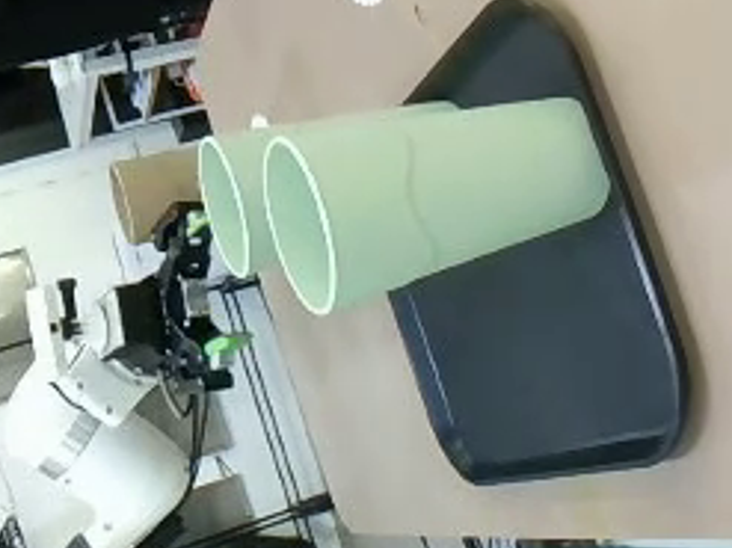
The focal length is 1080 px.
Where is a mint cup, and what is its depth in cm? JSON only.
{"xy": [383, 202], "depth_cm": 47.2}
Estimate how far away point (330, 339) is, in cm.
103.5
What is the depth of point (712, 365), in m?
0.502
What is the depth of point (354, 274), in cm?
47.7
